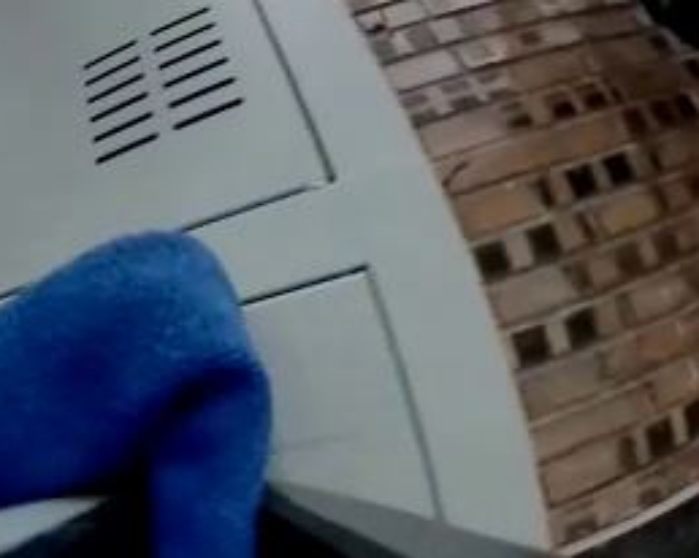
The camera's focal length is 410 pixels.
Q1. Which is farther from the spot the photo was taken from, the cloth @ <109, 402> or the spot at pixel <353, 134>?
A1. the spot at pixel <353, 134>

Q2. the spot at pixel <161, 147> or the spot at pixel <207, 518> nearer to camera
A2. the spot at pixel <207, 518>

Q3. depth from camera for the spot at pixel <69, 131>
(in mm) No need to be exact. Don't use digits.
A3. one hundred forty-two millimetres

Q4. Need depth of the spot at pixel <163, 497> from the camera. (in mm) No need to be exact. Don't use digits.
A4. seventy-seven millimetres

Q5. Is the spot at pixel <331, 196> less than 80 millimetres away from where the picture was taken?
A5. nope

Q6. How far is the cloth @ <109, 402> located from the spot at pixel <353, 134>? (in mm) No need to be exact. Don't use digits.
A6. one hundred fourteen millimetres

